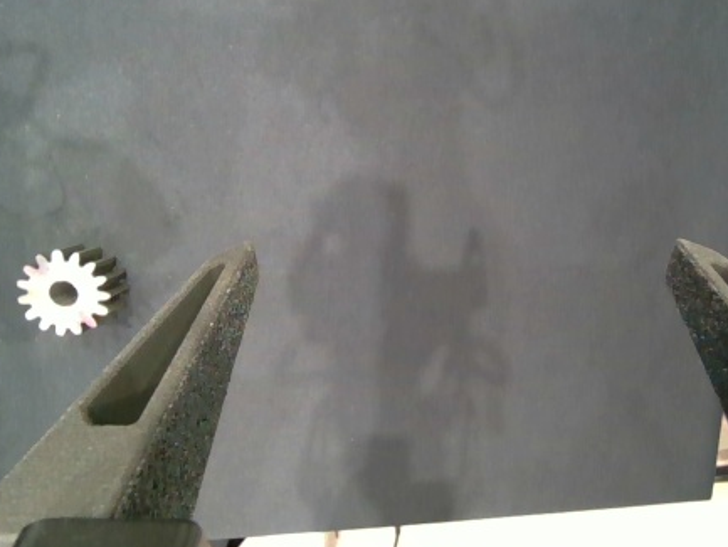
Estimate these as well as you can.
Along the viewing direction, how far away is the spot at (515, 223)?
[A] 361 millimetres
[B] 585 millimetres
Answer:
A
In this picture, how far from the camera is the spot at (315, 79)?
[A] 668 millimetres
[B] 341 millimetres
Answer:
B
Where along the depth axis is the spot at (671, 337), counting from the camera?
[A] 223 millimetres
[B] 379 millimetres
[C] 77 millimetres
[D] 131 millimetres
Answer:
B
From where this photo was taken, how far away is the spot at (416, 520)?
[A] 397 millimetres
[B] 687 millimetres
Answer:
A
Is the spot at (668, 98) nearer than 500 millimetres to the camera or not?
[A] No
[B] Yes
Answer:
B
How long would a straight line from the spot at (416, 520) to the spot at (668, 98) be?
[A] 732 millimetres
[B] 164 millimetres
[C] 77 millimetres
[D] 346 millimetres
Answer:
D
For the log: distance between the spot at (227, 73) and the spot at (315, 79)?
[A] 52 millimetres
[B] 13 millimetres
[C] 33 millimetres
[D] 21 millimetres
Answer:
A
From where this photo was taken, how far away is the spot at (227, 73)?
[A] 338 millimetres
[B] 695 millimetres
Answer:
A
